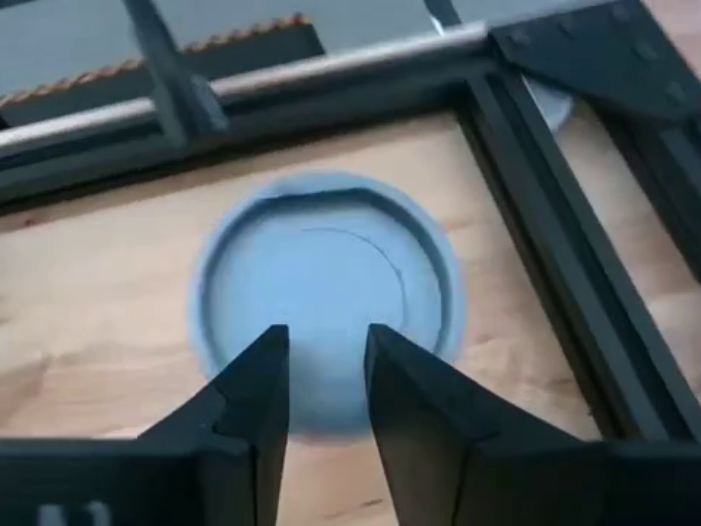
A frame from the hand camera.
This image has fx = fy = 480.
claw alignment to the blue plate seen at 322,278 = 1 millimeter to the left, 8 millimeters up
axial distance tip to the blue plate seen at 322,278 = 25 millimeters
